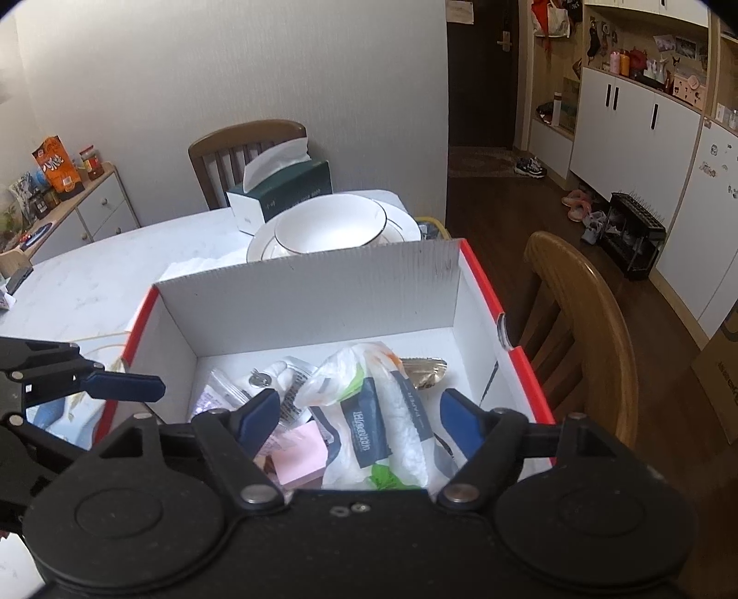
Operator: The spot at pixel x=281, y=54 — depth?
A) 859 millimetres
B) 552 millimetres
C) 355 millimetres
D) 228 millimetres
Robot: A
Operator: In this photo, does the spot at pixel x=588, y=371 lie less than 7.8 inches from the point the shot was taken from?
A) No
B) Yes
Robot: A
